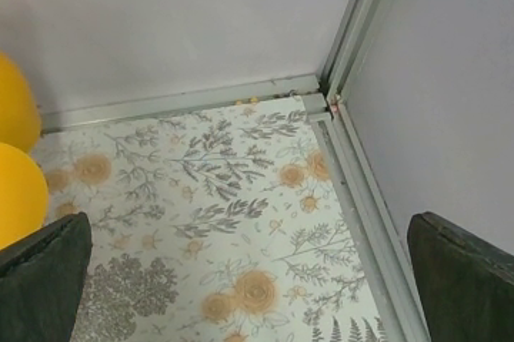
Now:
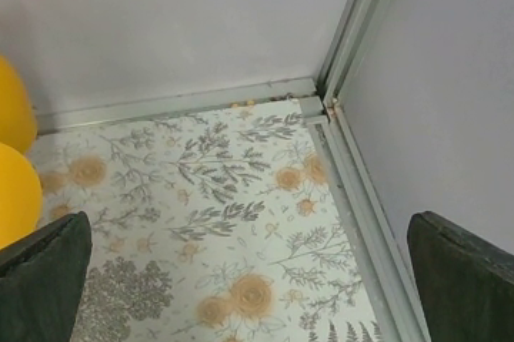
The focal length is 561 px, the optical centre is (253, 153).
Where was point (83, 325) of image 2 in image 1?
[89, 321]
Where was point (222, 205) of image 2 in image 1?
[226, 202]
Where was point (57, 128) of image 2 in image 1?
[62, 127]
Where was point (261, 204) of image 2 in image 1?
[265, 201]
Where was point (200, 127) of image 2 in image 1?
[204, 125]
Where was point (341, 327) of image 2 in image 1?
[345, 322]
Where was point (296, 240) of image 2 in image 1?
[299, 236]
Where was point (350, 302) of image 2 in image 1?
[353, 298]
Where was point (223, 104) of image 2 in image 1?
[227, 102]
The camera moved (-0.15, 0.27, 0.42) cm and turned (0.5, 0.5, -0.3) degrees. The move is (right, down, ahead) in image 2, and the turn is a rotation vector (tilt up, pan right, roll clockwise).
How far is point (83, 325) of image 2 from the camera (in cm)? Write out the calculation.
Match in image 1: (89, 321)
Lens distortion: small
Without the rotation = (89, 321) rotated by (-0.5, -0.5, 0.3) degrees = (82, 326)
Shift in x = 82 − 83 = -1 px, too small to triangulate
Depth ≈ 52.7 cm
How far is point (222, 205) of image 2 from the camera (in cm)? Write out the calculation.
Match in image 1: (226, 202)
Lens distortion: small
Without the rotation = (226, 202) rotated by (-0.5, -0.5, 0.3) degrees = (221, 207)
Shift in y = 207 − 205 = 2 px, too small to triangulate
Depth ≈ 60.8 cm
